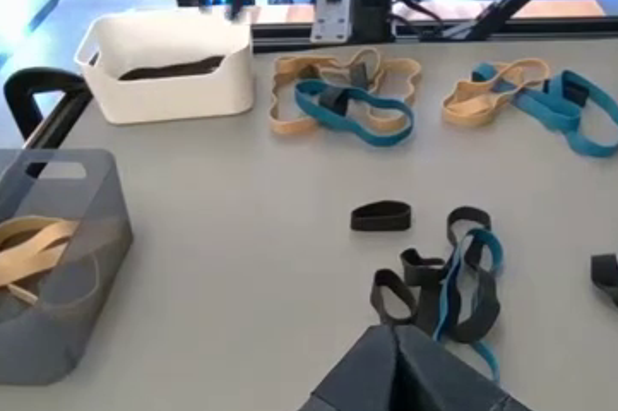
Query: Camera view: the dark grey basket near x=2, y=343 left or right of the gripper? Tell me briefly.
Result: I'm going with left.
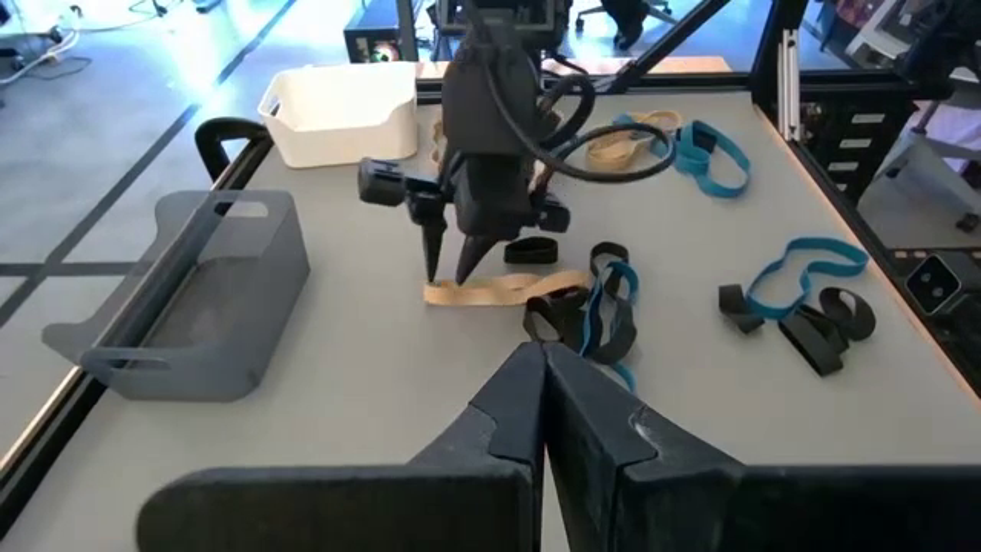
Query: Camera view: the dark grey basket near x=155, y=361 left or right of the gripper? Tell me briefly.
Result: I'm going with left.
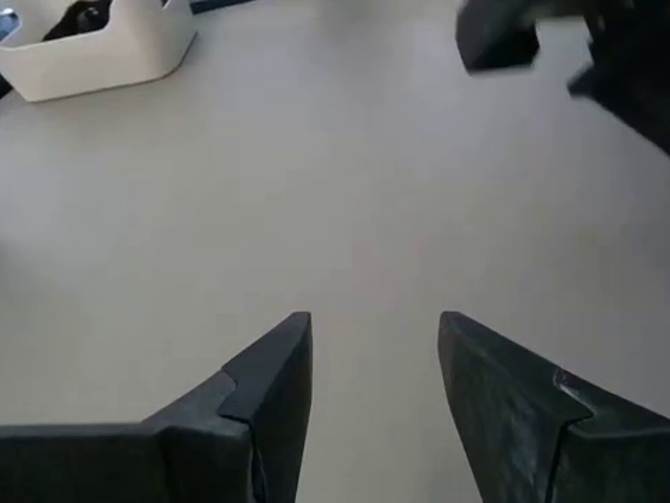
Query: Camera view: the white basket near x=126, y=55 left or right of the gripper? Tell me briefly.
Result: I'm going with left.
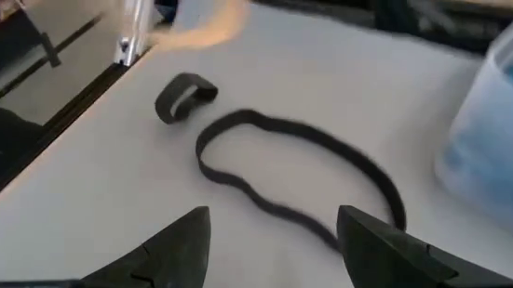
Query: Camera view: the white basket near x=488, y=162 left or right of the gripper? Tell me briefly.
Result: I'm going with right.
